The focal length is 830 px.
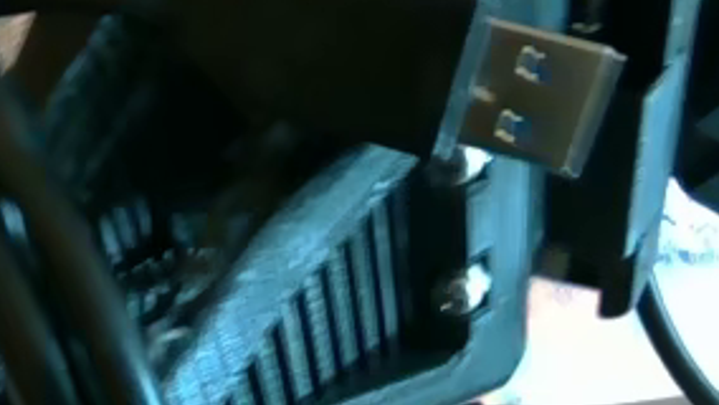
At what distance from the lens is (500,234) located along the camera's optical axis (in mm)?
110

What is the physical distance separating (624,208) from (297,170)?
0.06m

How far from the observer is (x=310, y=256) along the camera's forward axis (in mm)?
92

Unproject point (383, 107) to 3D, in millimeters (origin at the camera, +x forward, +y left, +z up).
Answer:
(91, -2, 10)

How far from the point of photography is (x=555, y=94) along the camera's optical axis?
0.10m

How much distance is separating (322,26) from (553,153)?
2.9 centimetres

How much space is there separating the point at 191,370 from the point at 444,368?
0.04 metres

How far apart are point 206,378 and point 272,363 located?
0.036 ft

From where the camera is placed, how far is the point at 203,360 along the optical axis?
8.3cm

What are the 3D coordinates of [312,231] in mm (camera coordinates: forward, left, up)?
(91, 5, -3)

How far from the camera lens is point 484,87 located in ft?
0.30

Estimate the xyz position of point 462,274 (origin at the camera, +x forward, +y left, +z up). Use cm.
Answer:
(10.9, -1.3, -1.0)

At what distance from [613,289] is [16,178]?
9.5 cm

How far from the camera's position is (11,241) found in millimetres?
67

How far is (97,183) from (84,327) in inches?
1.30

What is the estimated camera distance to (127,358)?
6.6 centimetres

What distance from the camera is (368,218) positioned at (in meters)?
0.10

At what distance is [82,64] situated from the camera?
9.6 centimetres
